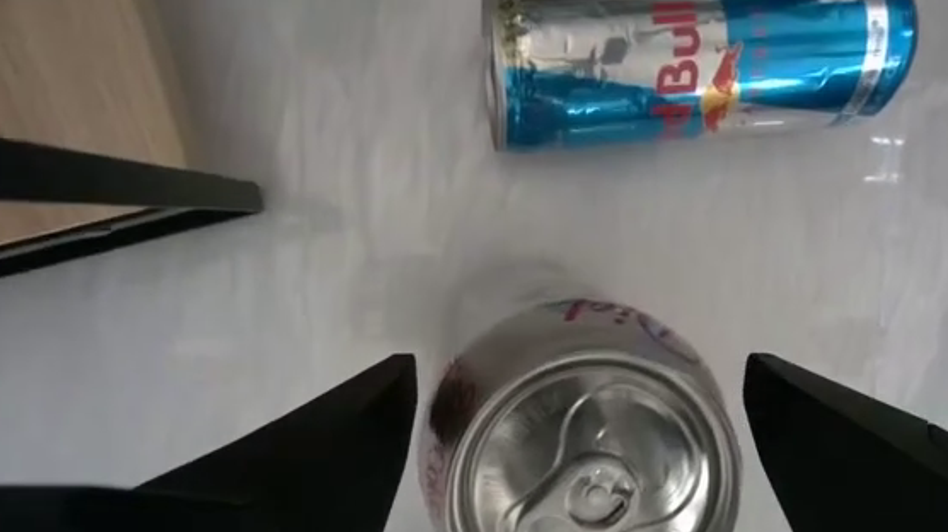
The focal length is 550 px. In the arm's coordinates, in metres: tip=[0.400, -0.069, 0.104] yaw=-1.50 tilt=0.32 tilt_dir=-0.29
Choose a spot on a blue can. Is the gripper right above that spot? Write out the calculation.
Blue can: pixel (635, 60)
Going straight down, the gripper lands at: (575, 376)
Offset right in the image ≈ 0.029 m
Offset up in the image ≈ 0.081 m
Image right, in the arm's axes = (cos(yaw), sin(yaw)) = (cos(-1.50), sin(-1.50)) = (0.071, -0.997)
Image up, in the arm's axes = (-sin(yaw), cos(yaw)) = (0.997, 0.071)
Move = offset right × image right + offset up × image up = 0.029 × (0.071, -0.997) + 0.081 × (0.997, 0.071) = (0.083, -0.023) m
Target = tip + move = (0.400, -0.069) + (0.083, -0.023) = (0.483, -0.092) m
Distance to move = √(0.083² + (-0.023)²) = 0.086 m
Lined up (within 0.02 m)? 0.086 ≥ 0.02, so no
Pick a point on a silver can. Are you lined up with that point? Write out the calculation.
Silver can: pixel (582, 452)
Going straight down, the gripper lands at: (575, 376)
Offset right in the image ≈ -0.002 m
Offset up in the image ≈ -0.011 m
Image right, in the arm's axes = (cos(yaw), sin(yaw)) = (cos(-1.50), sin(-1.50)) = (0.071, -0.997)
Image up, in the arm's axes = (-sin(yaw), cos(yaw)) = (0.997, 0.071)
Move = offset right × image right + offset up × image up = -0.002 × (0.071, -0.997) + (-0.011) × (0.997, 0.071) = (-0.011, 0.001) m
Target = tip + move = (0.400, -0.069) + (-0.011, 0.001) = (0.389, -0.068) m
Distance to move = √((-0.011)² + 0.001²) = 0.011 m
Lined up (within 0.02 m)? 0.011 < 0.02, so yes
